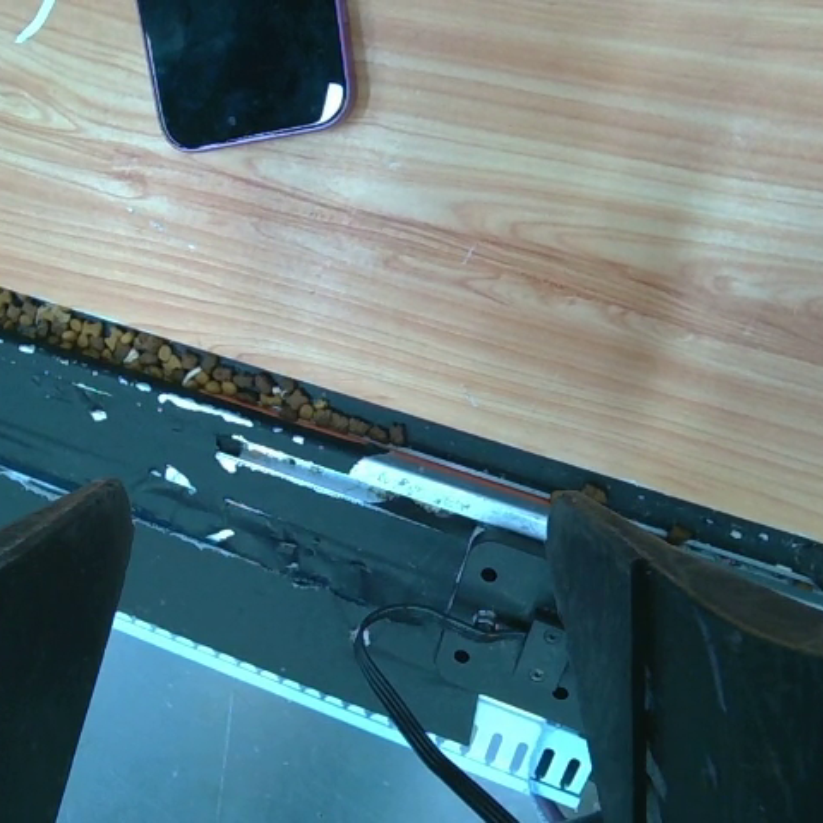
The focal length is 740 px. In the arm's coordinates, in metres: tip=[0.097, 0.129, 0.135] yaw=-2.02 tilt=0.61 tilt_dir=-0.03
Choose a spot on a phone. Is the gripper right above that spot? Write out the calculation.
Phone: at (247, 55)
Going straight down, the gripper lands at: (447, 350)
Offset right in the image ≈ -0.066 m
Offset up in the image ≈ 0.098 m
Image right, in the arm's axes = (cos(yaw), sin(yaw)) = (cos(-2.02), sin(-2.02)) = (-0.434, -0.901)
Image up, in the arm's axes = (-sin(yaw), cos(yaw)) = (0.901, -0.434)
Move = offset right × image right + offset up × image up = -0.066 × (-0.434, -0.901) + 0.098 × (0.901, -0.434) = (0.117, 0.017) m
Target = tip + move = (0.097, 0.129) + (0.117, 0.017) = (0.214, 0.146) m
Length of the move = √(0.117² + 0.017²) = 0.118 m
Lined up (within 0.02 m)? 0.118 ≥ 0.02, so no
